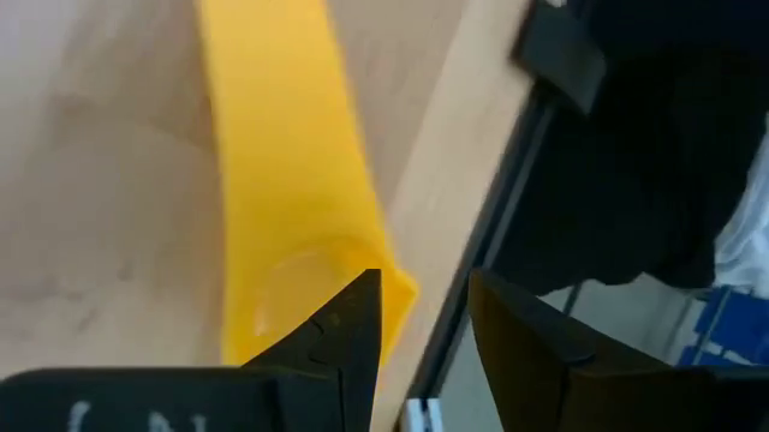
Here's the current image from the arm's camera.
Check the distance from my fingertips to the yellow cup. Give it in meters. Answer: 0.042
